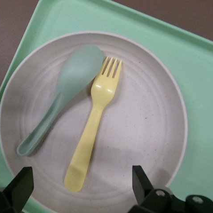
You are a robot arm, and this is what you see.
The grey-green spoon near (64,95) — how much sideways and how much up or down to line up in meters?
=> Left by 0.020 metres; up by 0.069 metres.
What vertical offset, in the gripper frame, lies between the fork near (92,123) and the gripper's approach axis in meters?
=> Up by 0.038 metres.
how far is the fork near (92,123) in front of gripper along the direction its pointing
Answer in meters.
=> 0.033 metres.
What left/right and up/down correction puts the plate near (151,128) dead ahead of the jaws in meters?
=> Right by 0.074 metres; up by 0.033 metres.
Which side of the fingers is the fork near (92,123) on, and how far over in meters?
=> Right by 0.009 metres.
